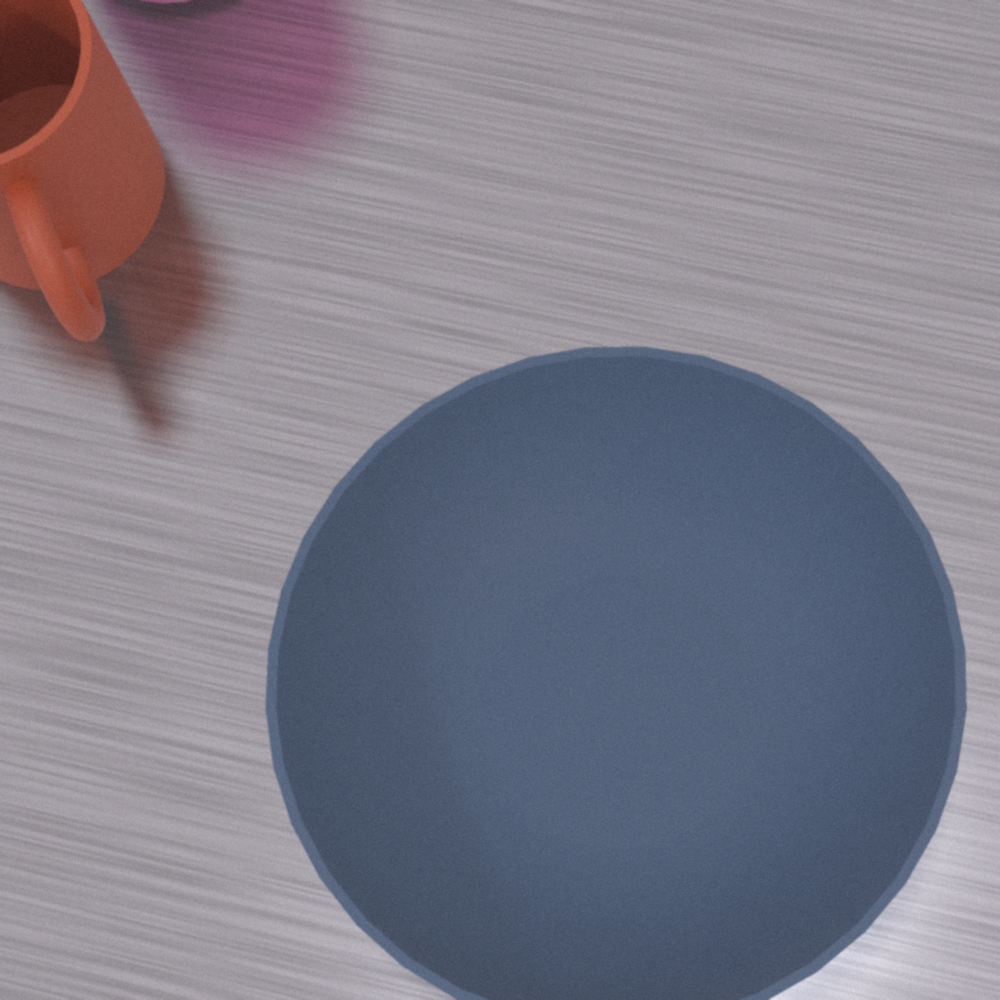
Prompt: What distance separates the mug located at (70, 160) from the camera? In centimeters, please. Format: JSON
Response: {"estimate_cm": 77.5}

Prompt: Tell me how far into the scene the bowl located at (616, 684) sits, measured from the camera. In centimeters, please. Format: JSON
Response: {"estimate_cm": 79.3}

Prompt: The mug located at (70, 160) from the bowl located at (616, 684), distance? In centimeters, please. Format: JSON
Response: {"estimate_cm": 21.7}

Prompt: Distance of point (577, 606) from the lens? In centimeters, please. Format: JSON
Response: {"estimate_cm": 80.1}

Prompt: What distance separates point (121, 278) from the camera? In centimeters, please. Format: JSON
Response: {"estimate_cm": 84.6}

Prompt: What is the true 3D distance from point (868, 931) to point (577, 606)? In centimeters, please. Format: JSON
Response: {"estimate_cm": 12.5}

